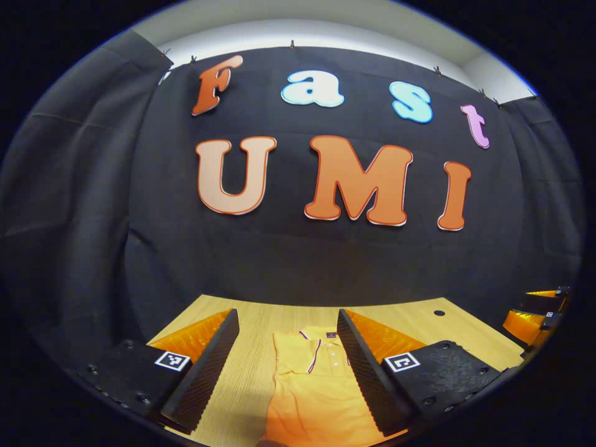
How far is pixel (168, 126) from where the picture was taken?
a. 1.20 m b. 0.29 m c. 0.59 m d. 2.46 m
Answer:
c. 0.59 m
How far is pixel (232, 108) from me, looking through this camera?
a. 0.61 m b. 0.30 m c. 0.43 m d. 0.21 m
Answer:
a. 0.61 m
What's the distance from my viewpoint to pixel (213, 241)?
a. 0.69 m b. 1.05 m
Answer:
a. 0.69 m
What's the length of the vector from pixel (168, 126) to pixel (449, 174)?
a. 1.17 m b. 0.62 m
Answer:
a. 1.17 m
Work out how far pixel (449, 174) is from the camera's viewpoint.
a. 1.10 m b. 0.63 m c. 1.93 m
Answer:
b. 0.63 m
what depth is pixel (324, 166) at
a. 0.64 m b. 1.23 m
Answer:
a. 0.64 m
